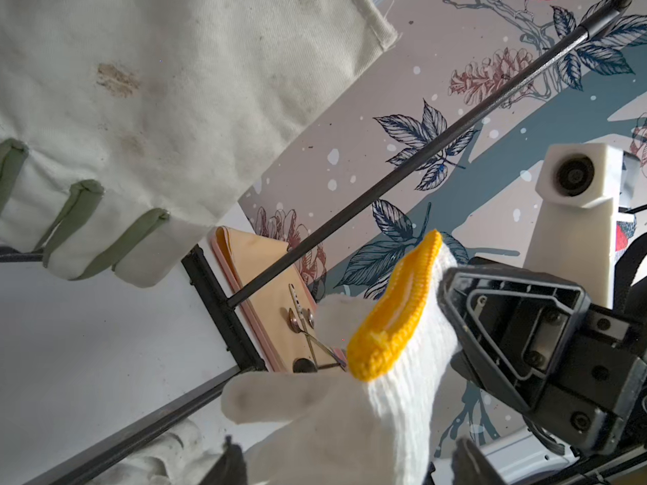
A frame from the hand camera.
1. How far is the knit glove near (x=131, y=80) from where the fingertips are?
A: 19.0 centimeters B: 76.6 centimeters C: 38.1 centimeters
A
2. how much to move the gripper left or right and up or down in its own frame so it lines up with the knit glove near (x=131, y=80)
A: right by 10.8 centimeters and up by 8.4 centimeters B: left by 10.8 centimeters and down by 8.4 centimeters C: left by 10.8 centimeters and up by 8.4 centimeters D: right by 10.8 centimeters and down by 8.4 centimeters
C
